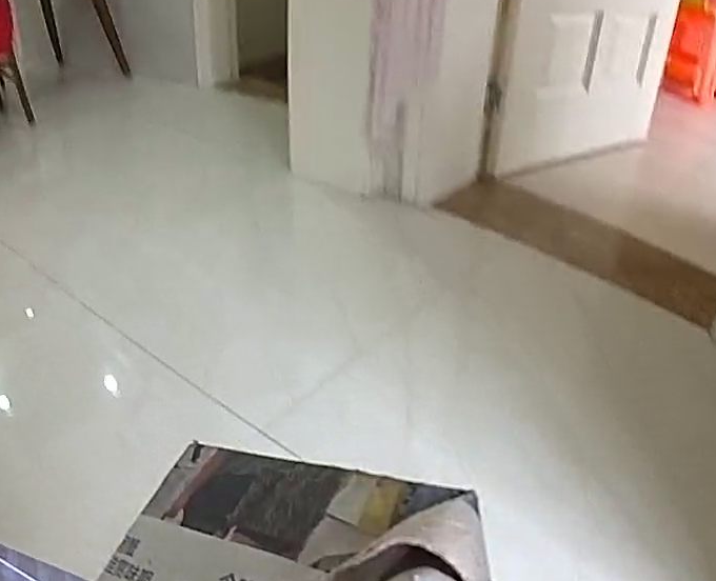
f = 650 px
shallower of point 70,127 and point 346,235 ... point 346,235
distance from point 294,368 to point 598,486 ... 0.56 m
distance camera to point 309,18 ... 1.51 m
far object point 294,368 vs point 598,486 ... point 294,368
